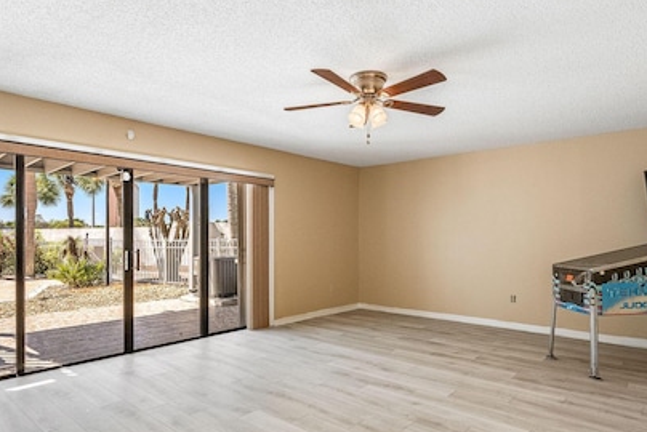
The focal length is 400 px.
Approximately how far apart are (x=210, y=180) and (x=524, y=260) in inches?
173

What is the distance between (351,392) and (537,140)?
13.6 ft

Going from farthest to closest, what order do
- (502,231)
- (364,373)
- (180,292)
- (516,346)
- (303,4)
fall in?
(180,292) > (502,231) > (516,346) > (364,373) > (303,4)

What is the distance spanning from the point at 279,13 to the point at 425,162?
460 cm

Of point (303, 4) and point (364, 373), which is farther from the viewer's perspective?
point (364, 373)

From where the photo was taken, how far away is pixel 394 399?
3118 mm

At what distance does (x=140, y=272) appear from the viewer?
5.39m

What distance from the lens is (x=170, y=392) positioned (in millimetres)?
3288

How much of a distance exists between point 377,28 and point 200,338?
13.7 ft

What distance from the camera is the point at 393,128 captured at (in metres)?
4.85

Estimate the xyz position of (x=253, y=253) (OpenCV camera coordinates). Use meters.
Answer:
(-0.99, 0.56, 5.68)

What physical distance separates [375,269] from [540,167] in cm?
309

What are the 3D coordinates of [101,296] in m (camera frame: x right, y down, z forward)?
(-3.13, 1.17, 5.64)

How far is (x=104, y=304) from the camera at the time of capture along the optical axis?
19.2 feet

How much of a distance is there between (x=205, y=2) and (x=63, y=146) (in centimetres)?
258

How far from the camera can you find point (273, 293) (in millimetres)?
5897

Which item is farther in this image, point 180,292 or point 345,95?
point 180,292

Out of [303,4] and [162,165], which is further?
[162,165]

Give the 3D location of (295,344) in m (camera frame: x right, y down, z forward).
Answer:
(-0.34, 1.59, 4.79)

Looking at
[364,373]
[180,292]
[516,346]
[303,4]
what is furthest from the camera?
[180,292]

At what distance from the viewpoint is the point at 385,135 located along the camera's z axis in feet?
16.9

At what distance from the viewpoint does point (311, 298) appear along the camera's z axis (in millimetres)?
6468

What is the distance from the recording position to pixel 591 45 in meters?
2.78
